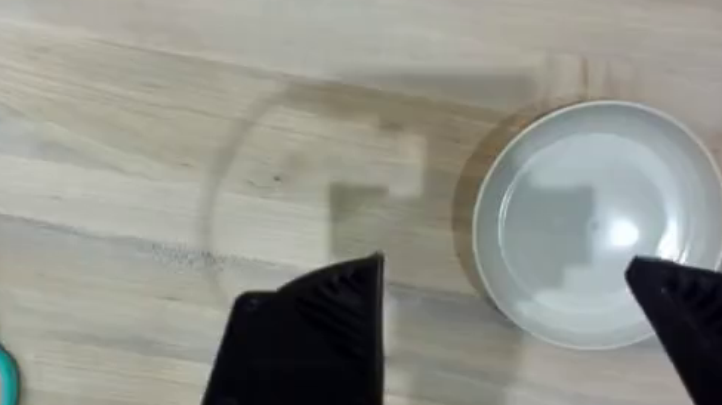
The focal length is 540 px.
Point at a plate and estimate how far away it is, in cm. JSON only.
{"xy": [604, 192], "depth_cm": 39.1}
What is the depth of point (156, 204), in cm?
40.2
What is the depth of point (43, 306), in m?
0.418
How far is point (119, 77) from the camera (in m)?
0.389
